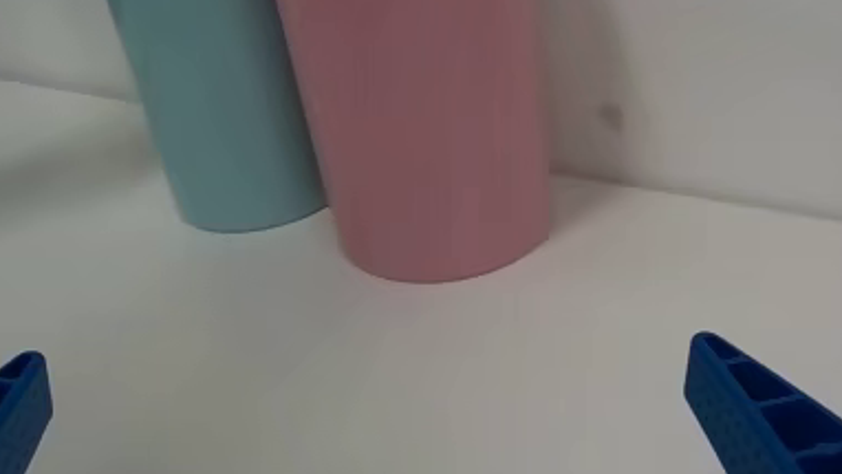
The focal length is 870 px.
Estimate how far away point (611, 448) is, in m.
0.393
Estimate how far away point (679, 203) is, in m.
0.570
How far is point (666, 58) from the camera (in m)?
0.547
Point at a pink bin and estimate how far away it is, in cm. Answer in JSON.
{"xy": [415, 40], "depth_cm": 46.4}
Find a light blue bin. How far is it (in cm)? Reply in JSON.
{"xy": [195, 7], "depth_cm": 55.9}
